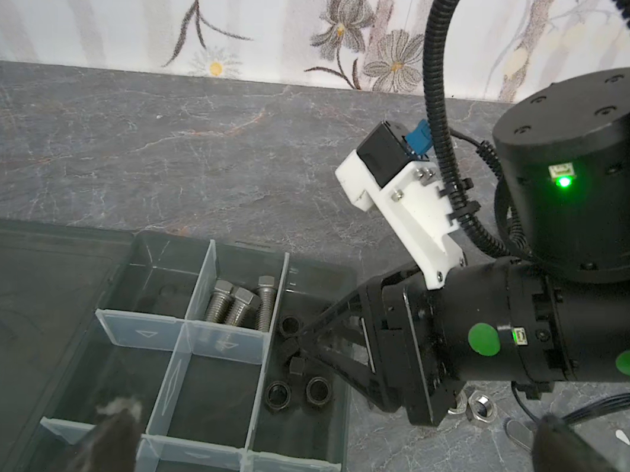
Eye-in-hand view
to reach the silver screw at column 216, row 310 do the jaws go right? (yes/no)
no
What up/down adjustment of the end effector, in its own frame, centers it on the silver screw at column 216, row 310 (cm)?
down: 14.1 cm
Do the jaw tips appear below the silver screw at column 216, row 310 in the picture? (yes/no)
yes
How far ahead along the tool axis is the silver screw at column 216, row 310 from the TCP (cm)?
20.9 cm
